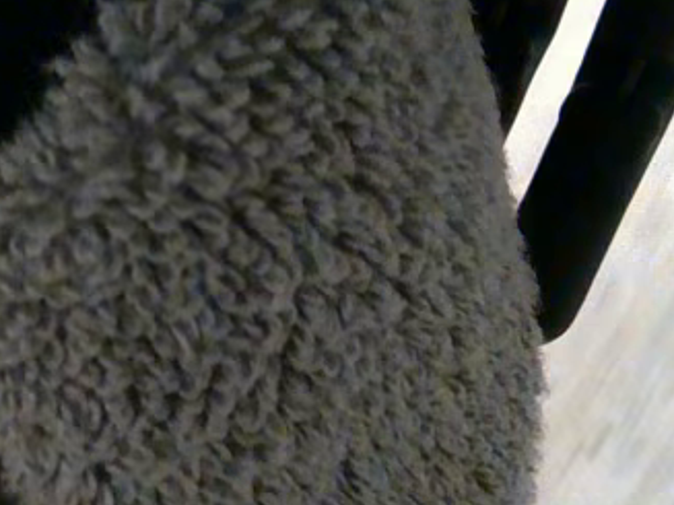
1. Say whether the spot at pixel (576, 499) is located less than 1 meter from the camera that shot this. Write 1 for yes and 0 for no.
1
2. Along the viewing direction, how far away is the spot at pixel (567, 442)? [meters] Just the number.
0.492
